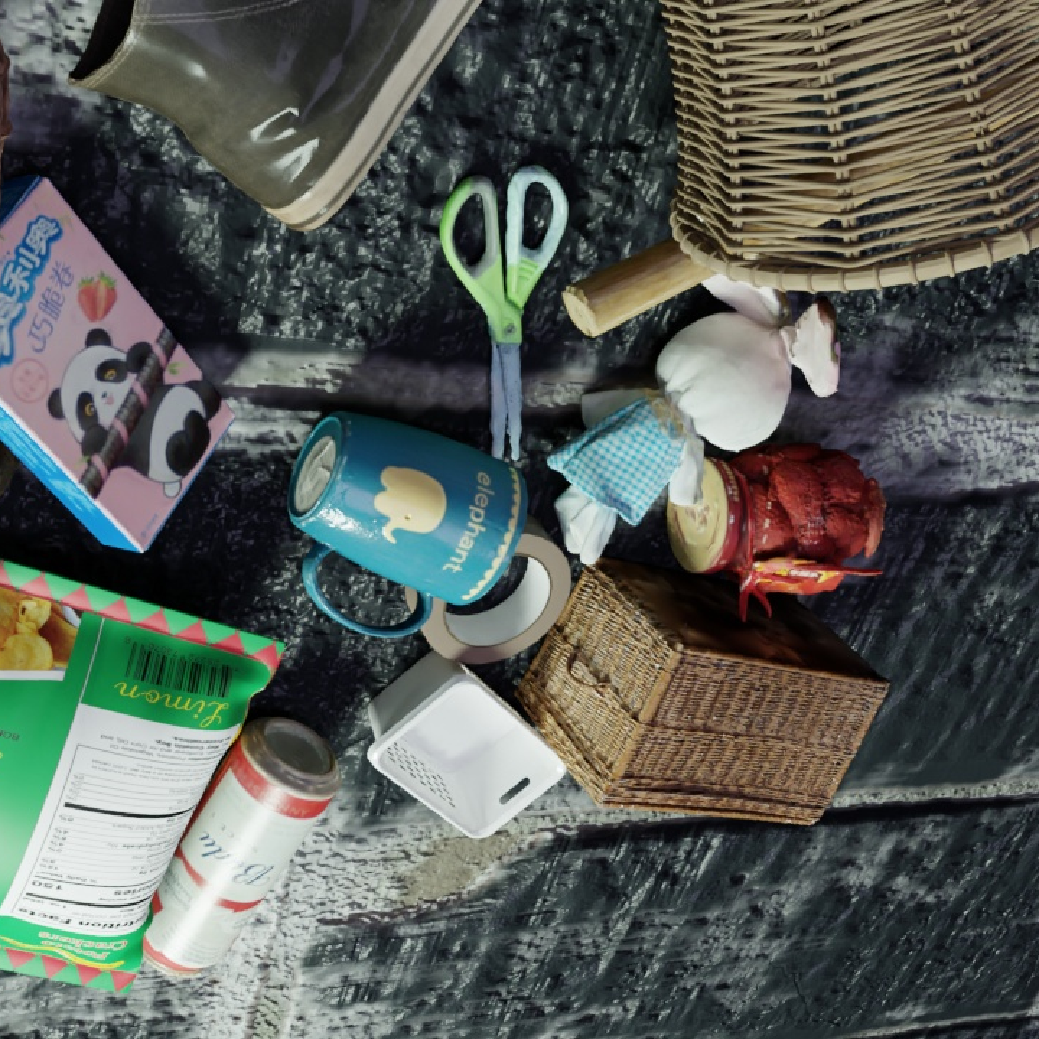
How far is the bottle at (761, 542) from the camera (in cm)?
78.7
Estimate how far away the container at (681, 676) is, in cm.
83.3
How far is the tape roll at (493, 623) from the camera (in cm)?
77.9
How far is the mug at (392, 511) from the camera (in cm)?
68.9
